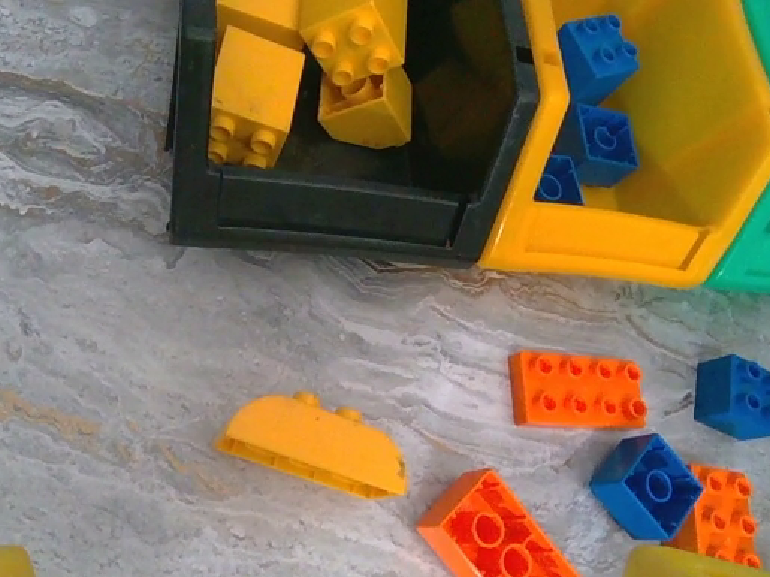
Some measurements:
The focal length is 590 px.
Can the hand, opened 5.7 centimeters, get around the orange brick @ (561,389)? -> yes
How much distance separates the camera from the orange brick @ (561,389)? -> 25.4 centimeters
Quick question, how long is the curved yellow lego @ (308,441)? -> 5.9 centimeters
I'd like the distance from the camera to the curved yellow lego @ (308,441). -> 19.0 centimeters
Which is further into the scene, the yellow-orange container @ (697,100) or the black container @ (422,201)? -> the yellow-orange container
